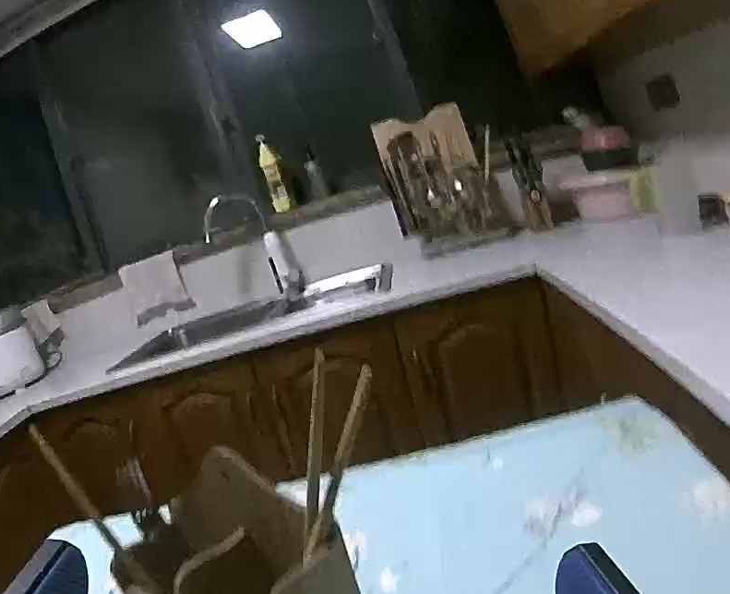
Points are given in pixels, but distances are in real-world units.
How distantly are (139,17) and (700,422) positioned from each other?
7.352ft

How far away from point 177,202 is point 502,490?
181.3 centimetres

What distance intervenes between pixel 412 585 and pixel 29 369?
5.932 feet

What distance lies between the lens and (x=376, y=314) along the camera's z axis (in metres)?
1.32

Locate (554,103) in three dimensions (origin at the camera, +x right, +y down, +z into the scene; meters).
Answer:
(0.663, -0.691, 1.843)

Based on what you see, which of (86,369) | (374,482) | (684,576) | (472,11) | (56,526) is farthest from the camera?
(472,11)

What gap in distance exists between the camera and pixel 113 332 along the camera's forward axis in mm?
1967

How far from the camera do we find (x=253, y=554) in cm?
32.4

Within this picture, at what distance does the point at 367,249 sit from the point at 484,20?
0.95 meters

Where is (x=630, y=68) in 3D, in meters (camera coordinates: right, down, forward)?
(0.831, -0.734, 1.545)

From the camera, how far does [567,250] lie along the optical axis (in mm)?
1285

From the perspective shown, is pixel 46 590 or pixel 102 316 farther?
pixel 102 316

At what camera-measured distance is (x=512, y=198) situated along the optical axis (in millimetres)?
1754

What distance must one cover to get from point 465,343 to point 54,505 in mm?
1239

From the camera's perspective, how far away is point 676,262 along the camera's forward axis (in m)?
0.93

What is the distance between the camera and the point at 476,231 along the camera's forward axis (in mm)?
1661

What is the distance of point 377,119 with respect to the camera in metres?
1.91

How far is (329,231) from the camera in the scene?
1.85 meters

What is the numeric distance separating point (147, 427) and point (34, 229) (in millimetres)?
1219

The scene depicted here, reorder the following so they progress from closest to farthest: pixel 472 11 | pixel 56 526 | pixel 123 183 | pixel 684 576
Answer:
pixel 684 576
pixel 56 526
pixel 472 11
pixel 123 183

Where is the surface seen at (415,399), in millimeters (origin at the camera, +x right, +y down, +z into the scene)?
(125, 247, 1365)

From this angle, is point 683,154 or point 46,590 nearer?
point 46,590

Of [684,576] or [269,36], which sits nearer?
[684,576]
